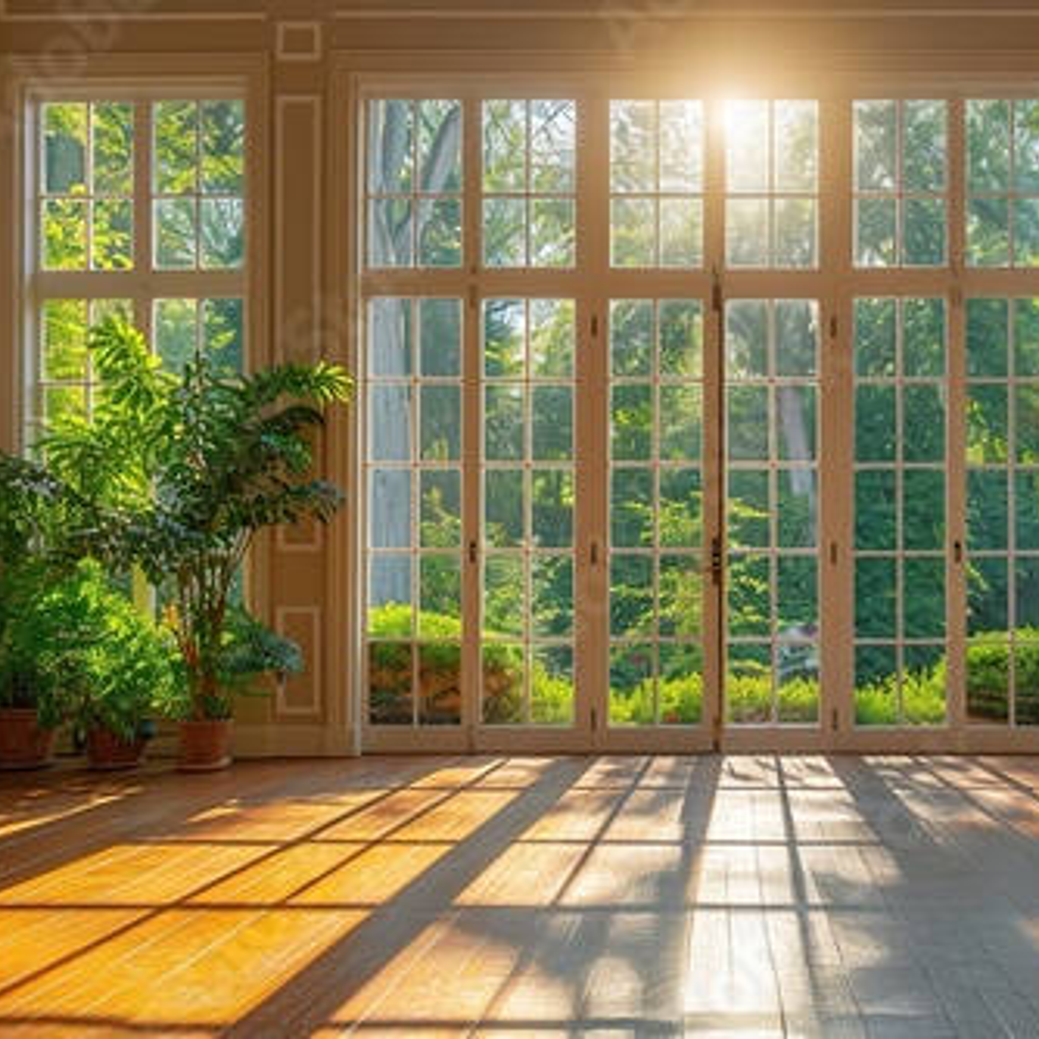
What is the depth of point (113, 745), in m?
7.14
